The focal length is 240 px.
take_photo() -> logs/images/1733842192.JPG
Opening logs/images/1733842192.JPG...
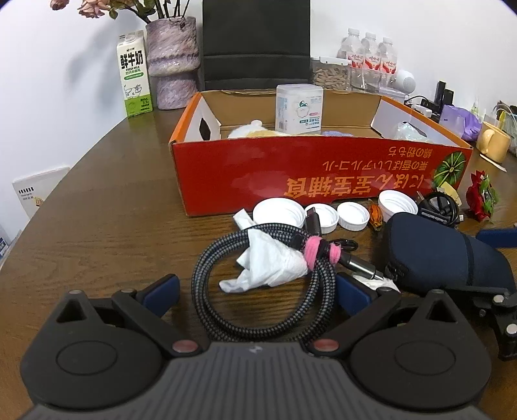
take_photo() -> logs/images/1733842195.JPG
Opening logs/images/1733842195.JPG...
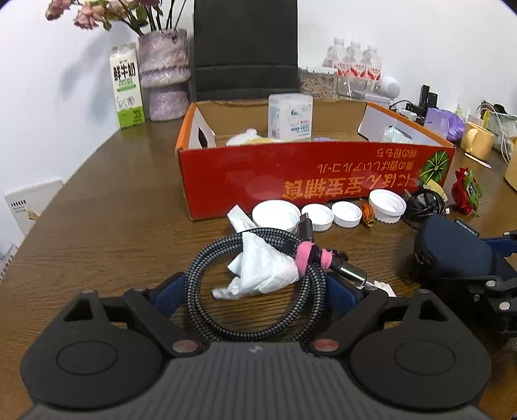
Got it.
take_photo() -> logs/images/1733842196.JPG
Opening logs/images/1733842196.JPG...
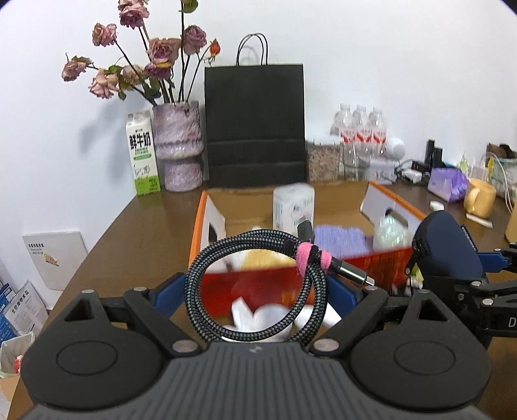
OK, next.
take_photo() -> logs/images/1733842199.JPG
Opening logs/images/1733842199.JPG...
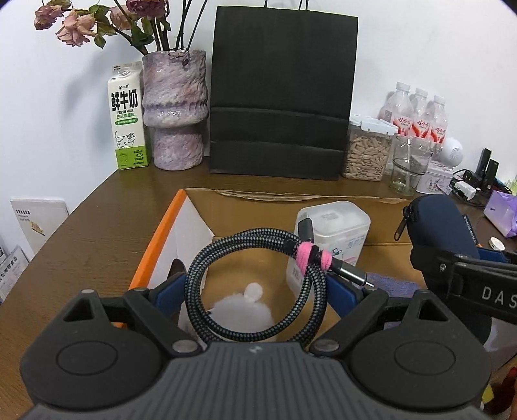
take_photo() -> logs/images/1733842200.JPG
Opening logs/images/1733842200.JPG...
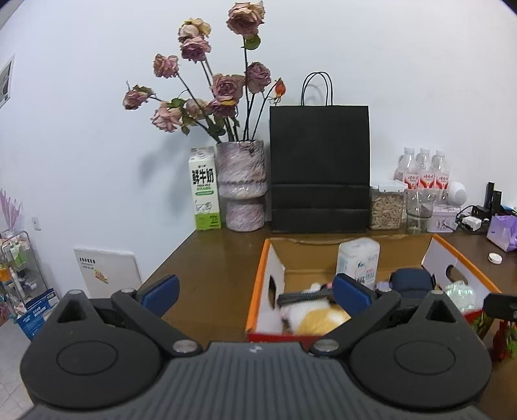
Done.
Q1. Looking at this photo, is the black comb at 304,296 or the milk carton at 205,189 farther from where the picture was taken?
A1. The more distant is the milk carton.

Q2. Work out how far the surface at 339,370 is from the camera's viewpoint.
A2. Depth: 49 mm.

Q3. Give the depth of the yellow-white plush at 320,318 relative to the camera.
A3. Its depth is about 238 mm.

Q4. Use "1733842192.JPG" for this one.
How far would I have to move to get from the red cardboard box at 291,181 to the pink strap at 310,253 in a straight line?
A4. Approximately 72 mm.

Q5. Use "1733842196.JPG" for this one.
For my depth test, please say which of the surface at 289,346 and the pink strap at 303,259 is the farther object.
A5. My answer is the pink strap at 303,259.

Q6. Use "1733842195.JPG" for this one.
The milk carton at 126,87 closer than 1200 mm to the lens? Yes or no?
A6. Yes

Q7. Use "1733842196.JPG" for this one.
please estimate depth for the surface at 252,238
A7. That's 159 mm.

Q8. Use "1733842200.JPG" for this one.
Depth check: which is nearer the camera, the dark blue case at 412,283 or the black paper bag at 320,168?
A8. Pretty sure it's the dark blue case.

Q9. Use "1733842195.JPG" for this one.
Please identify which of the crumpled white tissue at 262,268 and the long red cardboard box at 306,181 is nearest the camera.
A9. Looks like the crumpled white tissue.

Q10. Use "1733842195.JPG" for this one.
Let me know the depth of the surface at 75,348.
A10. I'd estimate 46 mm.

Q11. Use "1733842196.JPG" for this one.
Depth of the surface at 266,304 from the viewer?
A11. Looks like 252 mm.

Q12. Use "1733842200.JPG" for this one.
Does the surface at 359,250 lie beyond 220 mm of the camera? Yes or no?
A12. Yes

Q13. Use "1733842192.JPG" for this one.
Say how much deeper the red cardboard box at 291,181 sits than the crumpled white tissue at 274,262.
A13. It's 56 mm farther away.

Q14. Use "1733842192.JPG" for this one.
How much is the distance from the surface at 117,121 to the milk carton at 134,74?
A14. 214 mm

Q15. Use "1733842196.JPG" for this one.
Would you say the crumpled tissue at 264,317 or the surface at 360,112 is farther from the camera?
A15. the surface at 360,112

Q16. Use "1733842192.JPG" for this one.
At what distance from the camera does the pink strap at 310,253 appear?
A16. The depth is 148 mm.

